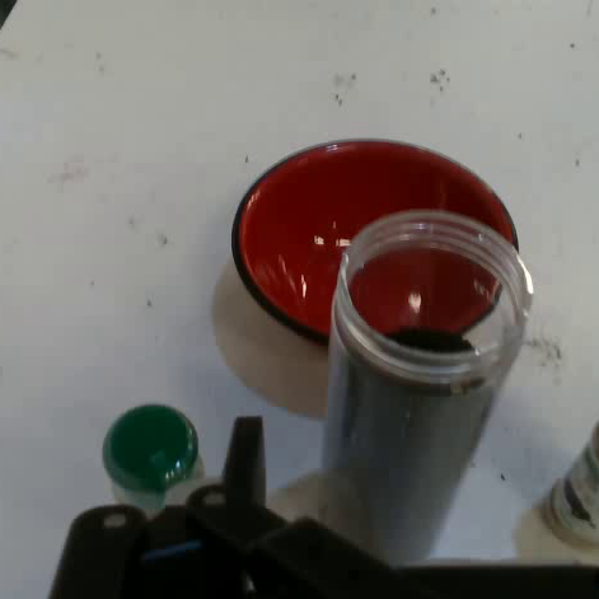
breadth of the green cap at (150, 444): 3.6 cm
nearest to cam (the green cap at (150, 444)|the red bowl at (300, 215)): the green cap
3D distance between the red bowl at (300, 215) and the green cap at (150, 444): 21.5 cm
